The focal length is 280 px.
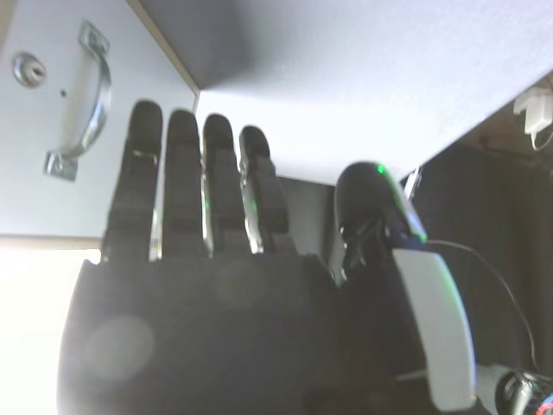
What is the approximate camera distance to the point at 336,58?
34.5cm

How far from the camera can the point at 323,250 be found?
2.794 feet

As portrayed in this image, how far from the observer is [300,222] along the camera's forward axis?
86.9 centimetres

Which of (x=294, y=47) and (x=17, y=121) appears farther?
(x=294, y=47)

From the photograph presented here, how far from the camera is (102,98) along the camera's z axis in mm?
233

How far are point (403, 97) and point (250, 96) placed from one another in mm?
242

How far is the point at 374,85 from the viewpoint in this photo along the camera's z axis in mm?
387

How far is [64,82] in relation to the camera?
0.217 m

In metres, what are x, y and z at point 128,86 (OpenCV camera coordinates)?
(-0.163, -0.149, 0.291)

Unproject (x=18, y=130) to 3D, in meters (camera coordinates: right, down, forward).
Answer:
(-0.191, -0.068, 0.191)

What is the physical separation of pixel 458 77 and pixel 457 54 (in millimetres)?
43

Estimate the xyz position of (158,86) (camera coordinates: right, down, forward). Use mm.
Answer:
(-152, -174, 343)

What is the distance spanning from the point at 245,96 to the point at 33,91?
0.315 metres

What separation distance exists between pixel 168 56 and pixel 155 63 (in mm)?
31

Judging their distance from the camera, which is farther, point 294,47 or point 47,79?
point 294,47

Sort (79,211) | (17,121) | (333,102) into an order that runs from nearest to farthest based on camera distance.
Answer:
1. (17,121)
2. (79,211)
3. (333,102)

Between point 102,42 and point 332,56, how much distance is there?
255 millimetres

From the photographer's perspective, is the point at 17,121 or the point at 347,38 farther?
the point at 347,38

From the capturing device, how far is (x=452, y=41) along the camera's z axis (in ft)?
0.967

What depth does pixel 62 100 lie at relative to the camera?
0.719ft

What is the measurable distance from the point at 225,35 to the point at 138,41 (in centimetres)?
9.9

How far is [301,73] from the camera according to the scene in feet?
1.259

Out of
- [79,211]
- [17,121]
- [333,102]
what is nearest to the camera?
[17,121]
